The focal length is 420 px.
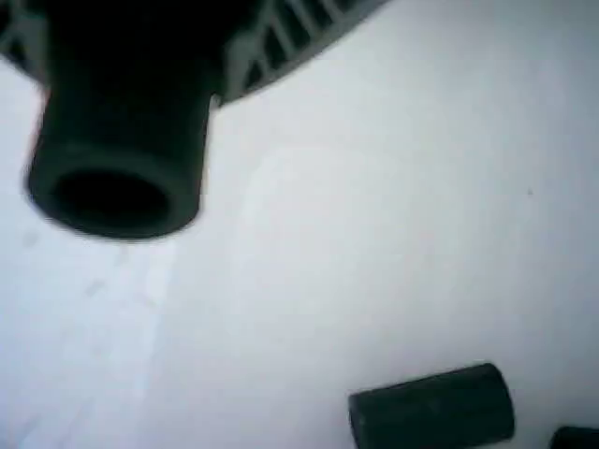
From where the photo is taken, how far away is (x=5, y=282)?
24.7 cm

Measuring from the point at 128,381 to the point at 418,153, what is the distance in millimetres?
222

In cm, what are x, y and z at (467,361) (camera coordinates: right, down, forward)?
(9.9, 8.6, 26.6)

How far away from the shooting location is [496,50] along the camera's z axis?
9.32 inches

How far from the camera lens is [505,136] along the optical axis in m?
0.244

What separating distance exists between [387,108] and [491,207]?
0.086m

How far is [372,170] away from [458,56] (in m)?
0.078

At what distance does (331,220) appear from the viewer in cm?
24.9

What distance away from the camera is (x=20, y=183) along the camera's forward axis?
0.239 m

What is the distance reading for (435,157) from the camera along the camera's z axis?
0.245 m

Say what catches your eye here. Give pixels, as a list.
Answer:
- black sleeve [116,158]
- loose sleeve [431,403]

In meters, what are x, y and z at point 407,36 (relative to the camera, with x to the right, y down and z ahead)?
(0.054, -0.104, 0.234)

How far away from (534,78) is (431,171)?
0.252ft

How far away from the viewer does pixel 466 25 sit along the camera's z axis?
234mm

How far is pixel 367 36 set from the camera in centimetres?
23.3
